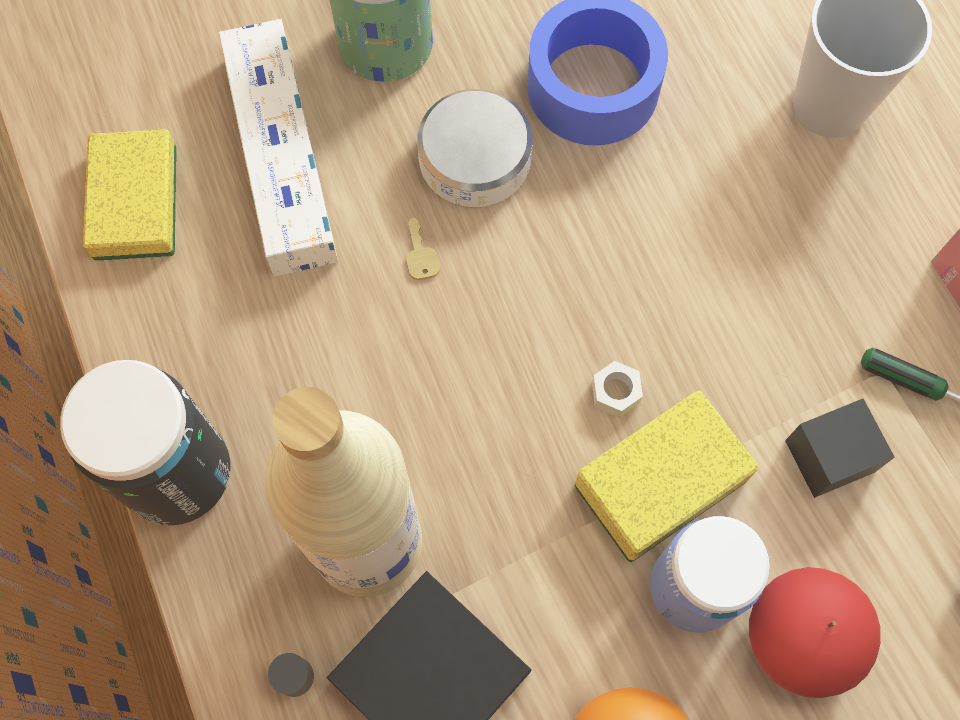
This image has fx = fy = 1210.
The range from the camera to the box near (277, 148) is 884 millimeters.
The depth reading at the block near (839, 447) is 804 millimeters.
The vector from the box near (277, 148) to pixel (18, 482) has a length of 752 millimeters.
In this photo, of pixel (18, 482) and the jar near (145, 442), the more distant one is pixel (18, 482).
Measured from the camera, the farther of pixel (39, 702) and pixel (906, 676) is pixel (39, 702).
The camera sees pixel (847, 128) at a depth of 912 millimeters.
